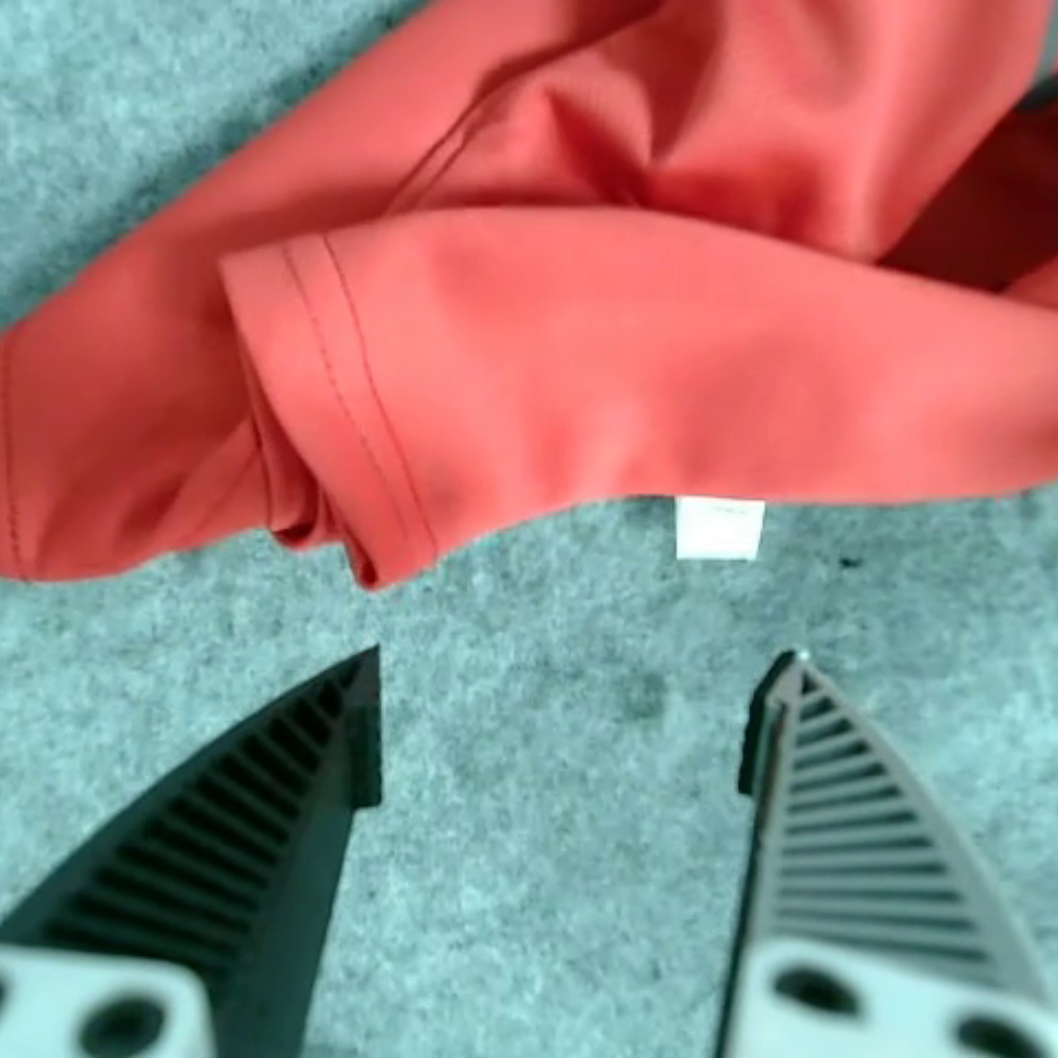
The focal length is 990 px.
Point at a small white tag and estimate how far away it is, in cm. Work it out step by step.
Location: (717, 527)
Edges: (675, 529), (761, 529)
Apparent span = 761 - 675 = 86 px
Actual span ≈ 1.6 cm
Depth = focal length × actual span / apparent span = 990 × 1.6 / 86 = 18.4 cm
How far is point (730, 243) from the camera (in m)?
0.149
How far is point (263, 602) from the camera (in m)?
0.196
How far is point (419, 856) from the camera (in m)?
0.203
